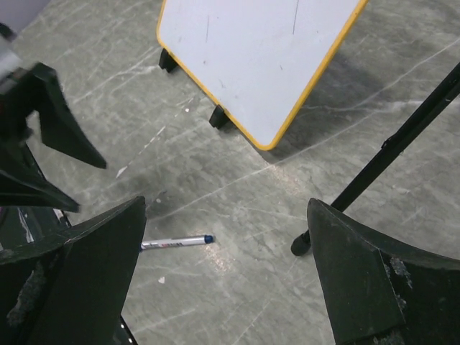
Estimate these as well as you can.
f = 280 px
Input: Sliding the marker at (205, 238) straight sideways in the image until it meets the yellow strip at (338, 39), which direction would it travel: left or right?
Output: Right
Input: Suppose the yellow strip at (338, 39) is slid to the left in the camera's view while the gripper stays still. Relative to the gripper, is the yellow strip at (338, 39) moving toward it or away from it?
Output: Toward it
